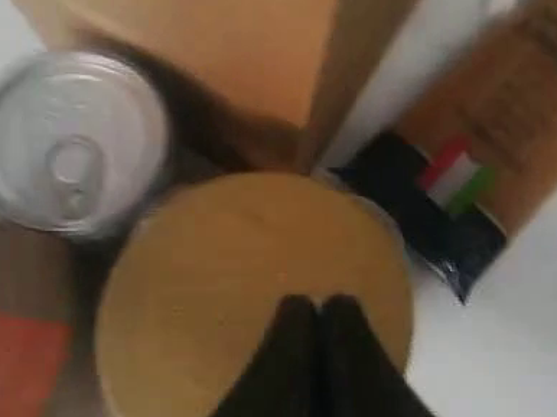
Q1. How far is the fingertip position from the round tan lid at (199, 280) (millimetres)? Number only.
A1. 99

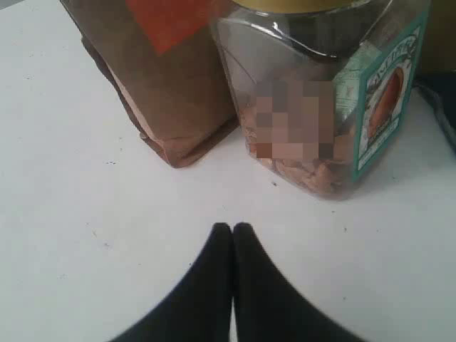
Q2. How far is the fingertip position from the bag at (164, 68) (millimetres)? Number only.
A2. 149

